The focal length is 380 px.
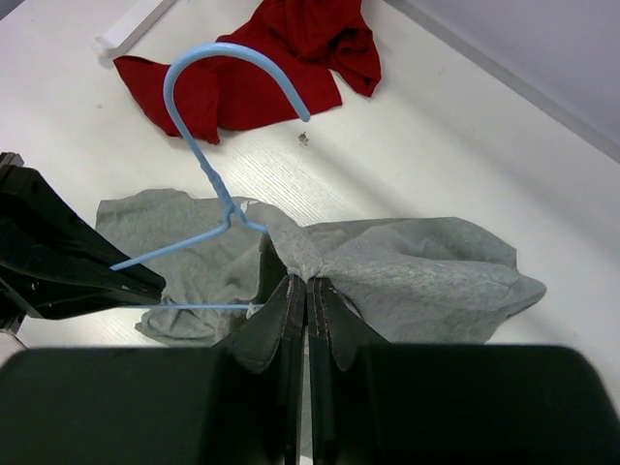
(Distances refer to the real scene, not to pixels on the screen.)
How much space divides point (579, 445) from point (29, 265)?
0.262 m

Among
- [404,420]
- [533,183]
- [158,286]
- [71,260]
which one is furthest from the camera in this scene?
[533,183]

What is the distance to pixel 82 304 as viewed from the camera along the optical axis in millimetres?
272

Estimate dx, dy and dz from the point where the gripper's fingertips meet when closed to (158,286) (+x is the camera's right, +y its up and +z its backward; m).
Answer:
(-0.113, -0.021, -0.140)

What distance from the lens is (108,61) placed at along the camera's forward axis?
1.838 feet

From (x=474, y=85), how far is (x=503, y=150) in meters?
0.106

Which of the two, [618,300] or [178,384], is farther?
[618,300]

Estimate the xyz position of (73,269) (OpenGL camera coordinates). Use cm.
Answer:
(-14.9, -2.5, -24.1)

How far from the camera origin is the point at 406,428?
0.033 m

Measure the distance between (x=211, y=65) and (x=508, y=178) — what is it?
17.23 inches

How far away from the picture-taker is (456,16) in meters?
0.554

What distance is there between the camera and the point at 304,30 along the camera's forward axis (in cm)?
51.2

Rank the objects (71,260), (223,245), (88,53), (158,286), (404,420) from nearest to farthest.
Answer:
(404,420), (71,260), (158,286), (223,245), (88,53)

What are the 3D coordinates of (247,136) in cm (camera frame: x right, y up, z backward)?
(-8.3, 13.3, -53.5)

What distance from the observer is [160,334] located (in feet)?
1.501

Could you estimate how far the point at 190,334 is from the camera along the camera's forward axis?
45.9 cm

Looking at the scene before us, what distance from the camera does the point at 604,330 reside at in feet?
1.574

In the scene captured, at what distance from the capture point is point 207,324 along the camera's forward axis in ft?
1.510

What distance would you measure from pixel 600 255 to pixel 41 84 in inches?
32.21

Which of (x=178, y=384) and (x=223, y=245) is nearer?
(x=178, y=384)

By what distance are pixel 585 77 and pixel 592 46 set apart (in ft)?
0.156

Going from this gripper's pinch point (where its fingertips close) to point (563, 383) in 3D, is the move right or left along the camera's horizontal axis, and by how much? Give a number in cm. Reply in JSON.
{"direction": "right", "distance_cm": 2.1}

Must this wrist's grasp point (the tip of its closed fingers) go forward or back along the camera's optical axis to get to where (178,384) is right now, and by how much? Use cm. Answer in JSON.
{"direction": "back", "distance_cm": 11.4}

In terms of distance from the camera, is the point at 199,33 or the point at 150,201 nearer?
the point at 150,201

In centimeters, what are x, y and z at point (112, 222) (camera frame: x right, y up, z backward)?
(-25.5, 1.1, -50.0)

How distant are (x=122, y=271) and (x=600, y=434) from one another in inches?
11.30

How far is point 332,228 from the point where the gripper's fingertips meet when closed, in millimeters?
357
